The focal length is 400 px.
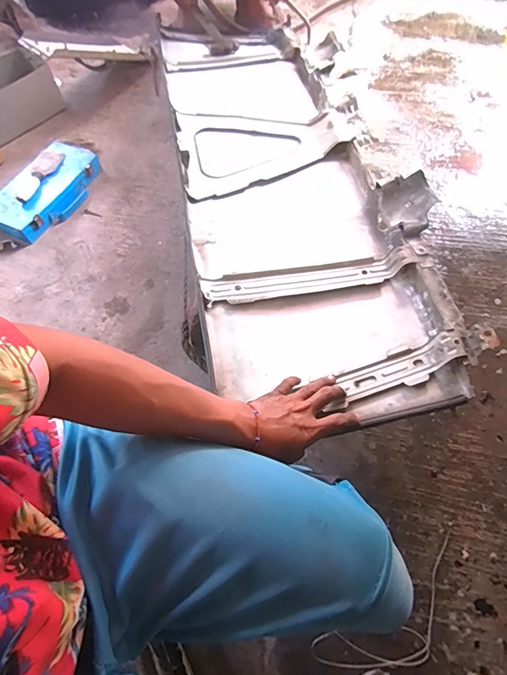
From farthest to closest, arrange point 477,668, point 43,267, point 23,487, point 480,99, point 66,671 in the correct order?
point 480,99 → point 43,267 → point 477,668 → point 23,487 → point 66,671

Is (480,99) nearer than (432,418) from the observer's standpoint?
No

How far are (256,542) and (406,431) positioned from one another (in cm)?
49.2

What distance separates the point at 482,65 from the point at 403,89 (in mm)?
411

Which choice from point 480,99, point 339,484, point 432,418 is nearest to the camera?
point 339,484

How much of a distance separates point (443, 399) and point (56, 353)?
515mm

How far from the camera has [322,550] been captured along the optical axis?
371mm

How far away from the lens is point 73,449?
416 mm

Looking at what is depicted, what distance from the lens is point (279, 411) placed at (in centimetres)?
51.3

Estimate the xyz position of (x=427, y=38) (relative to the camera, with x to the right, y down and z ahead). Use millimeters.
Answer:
(675, -1164, 1557)

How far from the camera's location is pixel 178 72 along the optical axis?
111.8 centimetres

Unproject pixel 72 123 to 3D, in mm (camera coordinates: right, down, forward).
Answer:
(-579, -686, 1281)

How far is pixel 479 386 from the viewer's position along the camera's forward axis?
31.79 inches

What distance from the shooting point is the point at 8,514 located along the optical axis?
330 mm

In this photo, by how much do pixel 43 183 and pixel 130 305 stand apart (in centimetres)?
45.3

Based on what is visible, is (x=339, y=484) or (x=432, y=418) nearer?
(x=339, y=484)

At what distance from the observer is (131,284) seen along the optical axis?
0.95 metres

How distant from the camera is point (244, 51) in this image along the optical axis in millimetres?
1249

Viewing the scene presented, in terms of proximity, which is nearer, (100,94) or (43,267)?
(43,267)

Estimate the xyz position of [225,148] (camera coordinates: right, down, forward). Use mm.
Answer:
(-67, -443, 938)

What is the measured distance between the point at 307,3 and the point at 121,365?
2.02 metres

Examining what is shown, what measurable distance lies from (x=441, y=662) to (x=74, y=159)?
4.415 feet

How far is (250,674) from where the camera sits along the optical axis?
1.977 ft
